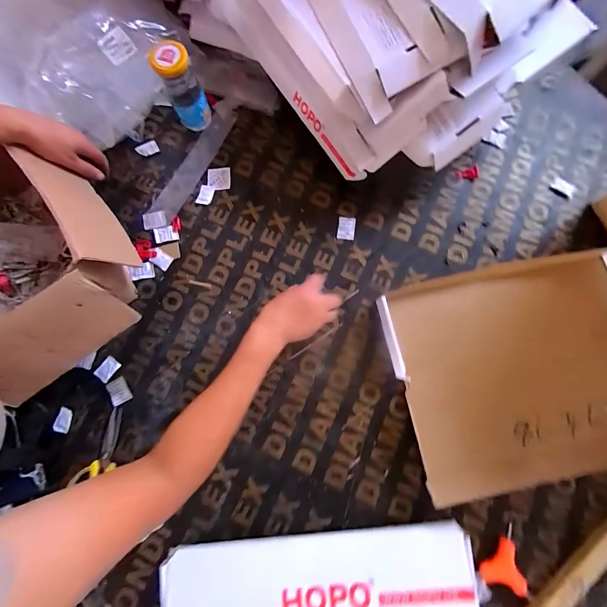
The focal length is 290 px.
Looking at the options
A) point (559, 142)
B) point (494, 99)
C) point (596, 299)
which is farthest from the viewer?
point (559, 142)

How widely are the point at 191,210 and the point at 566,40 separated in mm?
645

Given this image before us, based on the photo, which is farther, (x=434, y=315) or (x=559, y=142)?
(x=559, y=142)

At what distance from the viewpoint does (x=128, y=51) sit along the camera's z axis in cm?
48.5

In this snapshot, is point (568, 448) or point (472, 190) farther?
point (472, 190)

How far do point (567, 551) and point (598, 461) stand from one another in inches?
5.59

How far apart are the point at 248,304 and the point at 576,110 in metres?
0.73

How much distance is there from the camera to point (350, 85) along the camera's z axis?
40.5cm

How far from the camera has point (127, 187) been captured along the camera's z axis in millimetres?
559

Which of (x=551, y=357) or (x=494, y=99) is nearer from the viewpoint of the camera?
(x=494, y=99)

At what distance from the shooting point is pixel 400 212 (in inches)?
20.69

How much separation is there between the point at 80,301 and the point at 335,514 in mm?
473

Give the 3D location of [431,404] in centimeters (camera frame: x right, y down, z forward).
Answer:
(20.8, 16.5, 47.0)

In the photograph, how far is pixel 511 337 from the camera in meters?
0.49

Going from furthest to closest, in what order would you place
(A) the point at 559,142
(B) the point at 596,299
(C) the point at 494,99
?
(A) the point at 559,142 → (B) the point at 596,299 → (C) the point at 494,99

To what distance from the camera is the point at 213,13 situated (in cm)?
54.1

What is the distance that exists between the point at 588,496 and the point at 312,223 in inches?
24.51

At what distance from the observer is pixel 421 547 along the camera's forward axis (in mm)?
393

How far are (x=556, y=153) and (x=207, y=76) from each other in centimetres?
68.5

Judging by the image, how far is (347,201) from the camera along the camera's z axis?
53.3 cm

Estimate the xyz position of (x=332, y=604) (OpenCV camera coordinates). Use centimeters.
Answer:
(3.7, 39.2, 37.6)

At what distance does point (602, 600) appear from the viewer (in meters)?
0.40

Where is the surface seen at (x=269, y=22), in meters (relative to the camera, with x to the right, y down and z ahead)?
(-0.054, -0.448, 0.462)
